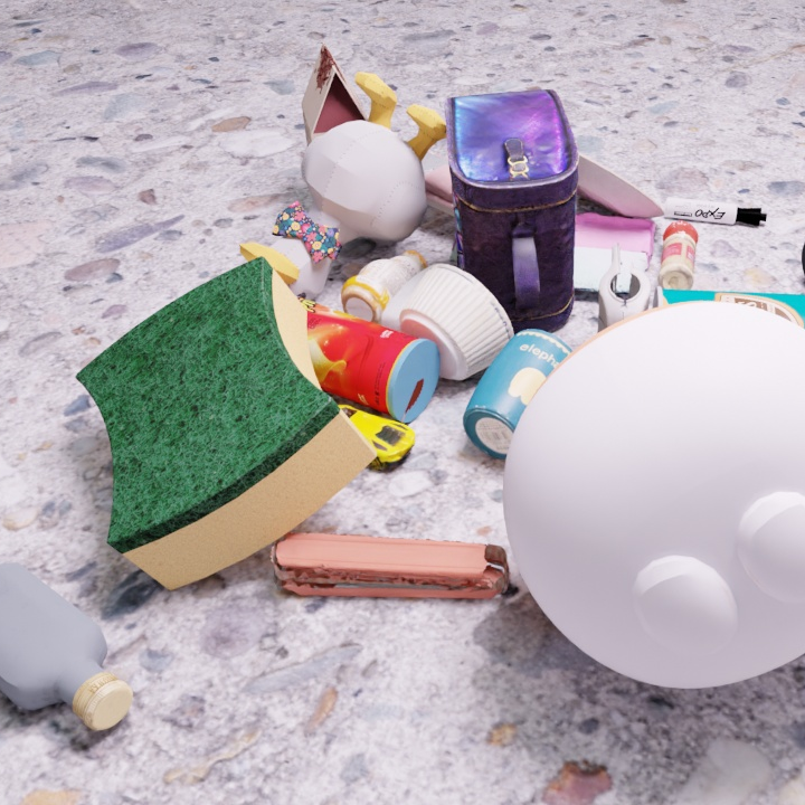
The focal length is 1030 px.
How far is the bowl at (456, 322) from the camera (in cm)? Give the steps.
Opposite edges: (416, 276), (491, 363)
Physical size ≈ 11.2 cm
Size in pixels = sqrt((491 - 416)^2 + (363 - 276)^2) = 115 px
Depth = focal length * physical size / size in pixels = 1030 * 11.2 / 115 = 100.3 cm
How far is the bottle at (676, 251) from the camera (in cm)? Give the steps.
Opposite edges: (682, 220), (674, 289)
Physical size ≈ 7.9 cm
Size in pixels = sqrt((682 - 674)^2 + (289 - 220)^2) = 69 px
Depth = focal length * physical size / size in pixels = 1030 * 7.9 / 69 = 117.9 cm
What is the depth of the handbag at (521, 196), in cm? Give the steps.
Opposite edges: (505, 92), (518, 332)
Physical size ≈ 24.4 cm
Size in pixels = sqrt((518 - 505)^2 + (332 - 92)^2) = 240 px
Depth = focal length * physical size / size in pixels = 1030 * 24.4 / 240 = 104.7 cm
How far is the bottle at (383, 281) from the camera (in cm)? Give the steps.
Opposite edges: (412, 249), (357, 317)
Physical size ≈ 9.4 cm
Size in pixels = sqrt((412 - 357)^2 + (317 - 249)^2) = 87 px
Depth = focal length * physical size / size in pixels = 1030 * 9.4 / 87 = 111.3 cm
